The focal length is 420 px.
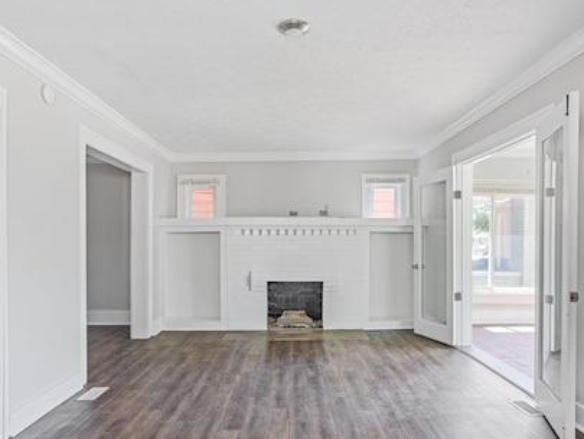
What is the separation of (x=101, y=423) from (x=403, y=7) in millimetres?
3142

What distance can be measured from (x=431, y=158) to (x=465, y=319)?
2.08m

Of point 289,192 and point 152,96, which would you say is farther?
point 289,192

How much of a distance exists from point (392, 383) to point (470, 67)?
256 cm

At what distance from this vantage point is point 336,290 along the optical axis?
18.6ft

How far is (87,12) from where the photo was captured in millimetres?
2391

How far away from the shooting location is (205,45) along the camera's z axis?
9.09 ft

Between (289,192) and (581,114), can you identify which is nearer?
(581,114)

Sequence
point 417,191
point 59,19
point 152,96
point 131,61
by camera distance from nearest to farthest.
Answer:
point 59,19, point 131,61, point 152,96, point 417,191

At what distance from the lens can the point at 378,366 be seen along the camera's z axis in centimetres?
402

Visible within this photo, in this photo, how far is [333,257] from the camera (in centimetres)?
569

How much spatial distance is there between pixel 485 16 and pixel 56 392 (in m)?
3.76

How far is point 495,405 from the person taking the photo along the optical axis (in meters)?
3.03

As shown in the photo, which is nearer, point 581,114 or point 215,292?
point 581,114

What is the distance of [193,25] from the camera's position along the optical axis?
2.52 metres

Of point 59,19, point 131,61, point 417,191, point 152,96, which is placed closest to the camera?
point 59,19

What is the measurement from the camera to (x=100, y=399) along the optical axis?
322 centimetres

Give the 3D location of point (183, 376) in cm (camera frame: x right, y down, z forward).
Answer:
(-97, 142, 376)

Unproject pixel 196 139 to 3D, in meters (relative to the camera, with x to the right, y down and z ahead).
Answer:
(-1.16, -0.96, 5.25)

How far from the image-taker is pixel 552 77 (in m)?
2.97

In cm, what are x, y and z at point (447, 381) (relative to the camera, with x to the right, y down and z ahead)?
(134, 140, 354)

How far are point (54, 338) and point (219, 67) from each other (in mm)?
2326

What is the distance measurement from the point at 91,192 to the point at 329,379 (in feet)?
15.0
